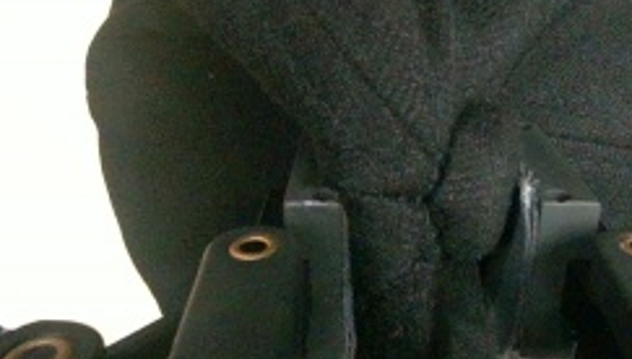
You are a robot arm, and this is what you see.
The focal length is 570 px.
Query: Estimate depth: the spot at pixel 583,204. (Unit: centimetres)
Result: 7.5
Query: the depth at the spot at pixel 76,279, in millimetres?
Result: 442
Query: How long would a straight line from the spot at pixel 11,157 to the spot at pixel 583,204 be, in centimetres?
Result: 45.8
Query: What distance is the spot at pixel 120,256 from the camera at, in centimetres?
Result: 43.5
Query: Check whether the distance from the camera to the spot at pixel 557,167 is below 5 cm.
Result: No.
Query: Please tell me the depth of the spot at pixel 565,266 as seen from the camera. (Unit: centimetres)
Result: 7.8
